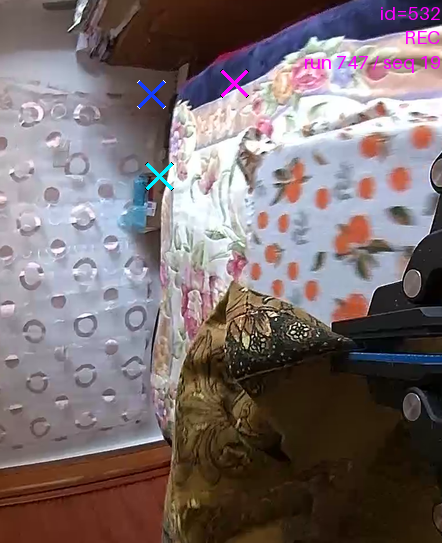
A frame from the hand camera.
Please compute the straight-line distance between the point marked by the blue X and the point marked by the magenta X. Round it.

4ft

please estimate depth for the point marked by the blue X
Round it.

6ft

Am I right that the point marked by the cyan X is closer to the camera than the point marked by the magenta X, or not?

no

